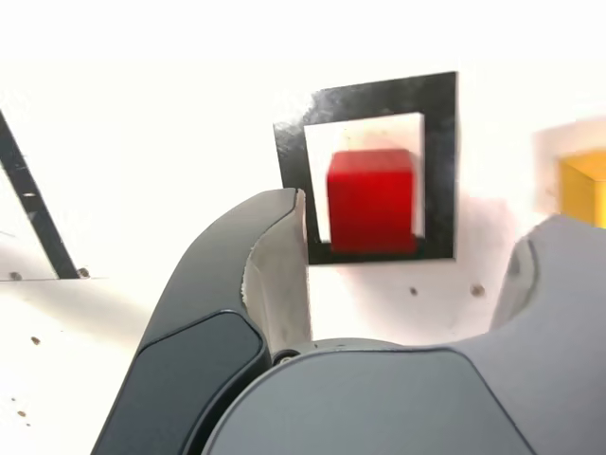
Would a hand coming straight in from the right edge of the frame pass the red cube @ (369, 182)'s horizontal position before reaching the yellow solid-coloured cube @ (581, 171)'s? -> no
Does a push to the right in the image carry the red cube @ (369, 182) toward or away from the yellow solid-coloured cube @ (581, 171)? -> toward
